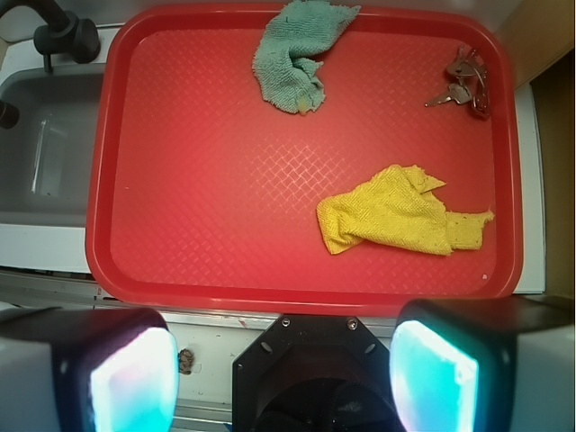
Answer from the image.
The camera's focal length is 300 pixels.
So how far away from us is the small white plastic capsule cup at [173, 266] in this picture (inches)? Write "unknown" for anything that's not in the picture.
unknown
